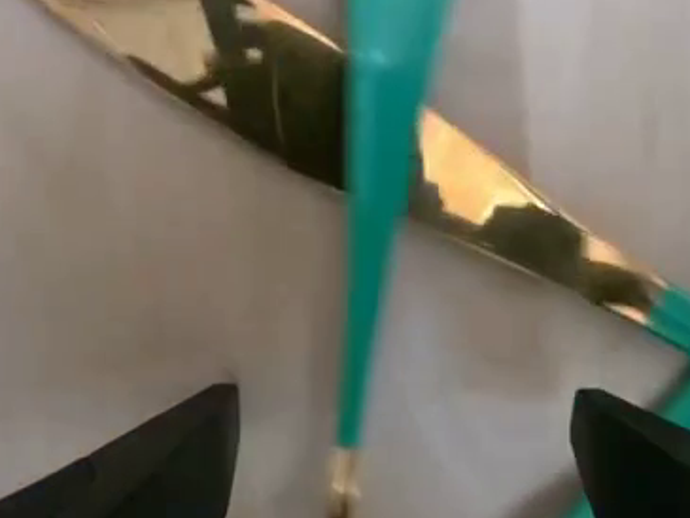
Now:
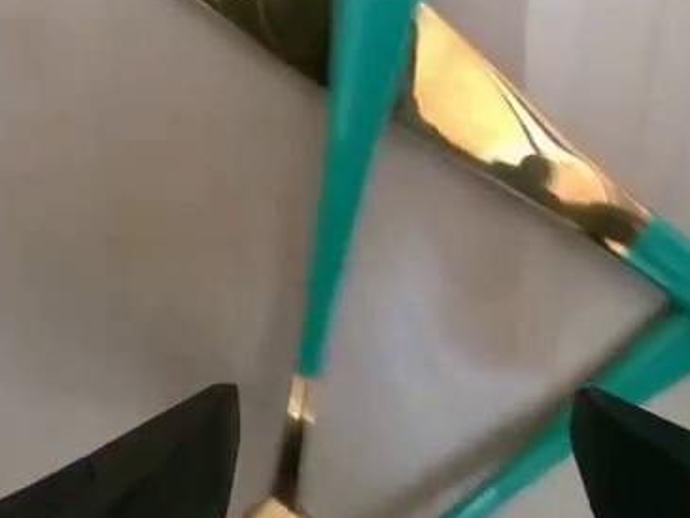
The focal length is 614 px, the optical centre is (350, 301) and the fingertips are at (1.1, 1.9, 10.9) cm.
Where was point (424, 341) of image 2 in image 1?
[458, 415]
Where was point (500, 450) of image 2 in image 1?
[543, 515]
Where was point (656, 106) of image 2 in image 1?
[658, 182]
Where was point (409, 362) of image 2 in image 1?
[446, 436]
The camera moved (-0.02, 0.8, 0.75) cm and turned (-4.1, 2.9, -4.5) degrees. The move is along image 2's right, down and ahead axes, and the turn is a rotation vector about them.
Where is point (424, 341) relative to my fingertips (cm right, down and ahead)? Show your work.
Match in image 1: (458, 415)
Lens distortion: small
Corrected for the turn = (458, 415) rotated by (4.1, -2.9, 4.5) degrees = (418, 376)
Parallax in y = 376 - 341 = 35 px
Pixels from centre = 376 - 301 = 75 px
Depth = (focal length * move down - pixels from centre * move ahead) / parallax = (614 * 0.8 - 75 * 0.75) / 35 = (491.2 - 56.25) / 35 = 434.95 / 35 = 12.4 cm
Right of the camera = (x - centre x) * depth / focal length = (424 - 350) * 12.4 / 614 = 1.5 cm
Down from the camera = (y - centre y) * depth / focal length = (341 - 301) * 12.4 / 614 = 0.8 cm
From the fingertips = (right, down, depth) - fingertips = (1.5, 0.8, 12.4) - (1.1, 1.9, 10.9) = (0.4, -1.1, 1.5) cm
Would the fingertips close on that exact spot? no
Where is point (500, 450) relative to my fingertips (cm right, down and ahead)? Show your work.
Match in image 1: (543, 515)
Lens distortion: small
Corrected for the turn = (543, 515) rotated by (4.1, -2.9, 4.5) degrees = (491, 477)
Parallax in y = 477 - 450 = 27 px
Pixels from centre = 477 - 301 = 176 px
Depth = (focal length * move down - pixels from centre * move ahead) / parallax = (614 * 0.8 - 176 * 0.75) / 27 = (491.2 - 132) / 27 = 359.2 / 27 = 13.3 cm
Right of the camera = (x - centre x) * depth / focal length = (500 - 350) * 13.3 / 614 = 3.2 cm
Down from the camera = (y - centre y) * depth / focal length = (450 - 301) * 13.3 / 614 = 3.2 cm
From the fingertips = (right, down, depth) - fingertips = (3.2, 3.2, 13.3) - (1.1, 1.9, 10.9) = (2.1, 1.3, 2.4) cm
Would the fingertips close on that exact spot? no
